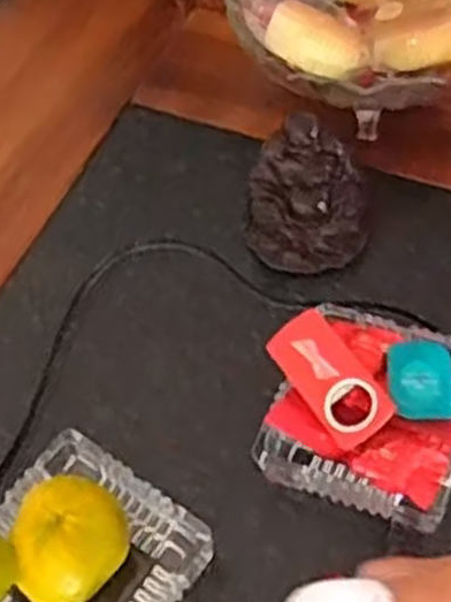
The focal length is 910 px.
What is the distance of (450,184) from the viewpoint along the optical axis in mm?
695

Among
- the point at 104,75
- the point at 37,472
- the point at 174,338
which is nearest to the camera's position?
the point at 37,472

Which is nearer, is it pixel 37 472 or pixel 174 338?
pixel 37 472

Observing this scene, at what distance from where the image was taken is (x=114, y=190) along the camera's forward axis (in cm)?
70.4

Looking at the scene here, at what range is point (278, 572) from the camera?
0.566 meters

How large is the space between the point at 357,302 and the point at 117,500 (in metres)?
0.208

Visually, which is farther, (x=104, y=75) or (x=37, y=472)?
(x=104, y=75)

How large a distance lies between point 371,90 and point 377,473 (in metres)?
0.262

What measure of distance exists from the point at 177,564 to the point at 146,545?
0.076ft

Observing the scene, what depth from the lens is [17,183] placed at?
0.722 meters

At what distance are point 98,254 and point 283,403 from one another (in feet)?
0.644

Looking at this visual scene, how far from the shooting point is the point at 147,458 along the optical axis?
597 mm

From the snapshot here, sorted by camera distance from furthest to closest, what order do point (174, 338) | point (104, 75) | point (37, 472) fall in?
point (104, 75) > point (174, 338) > point (37, 472)

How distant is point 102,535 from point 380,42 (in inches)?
14.78

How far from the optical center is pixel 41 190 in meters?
0.715

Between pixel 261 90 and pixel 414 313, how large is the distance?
230 mm

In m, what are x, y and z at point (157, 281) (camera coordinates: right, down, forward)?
(-0.050, -0.016, 0.677)

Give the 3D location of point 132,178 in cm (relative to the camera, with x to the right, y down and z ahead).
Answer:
(-7.1, -9.5, 70.5)

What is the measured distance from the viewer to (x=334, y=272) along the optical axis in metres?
0.644

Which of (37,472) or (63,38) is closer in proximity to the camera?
(37,472)

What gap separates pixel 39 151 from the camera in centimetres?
74.3

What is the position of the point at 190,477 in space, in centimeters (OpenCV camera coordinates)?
(-2.1, 10.9, 58.9)

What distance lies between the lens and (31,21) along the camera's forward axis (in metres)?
0.844
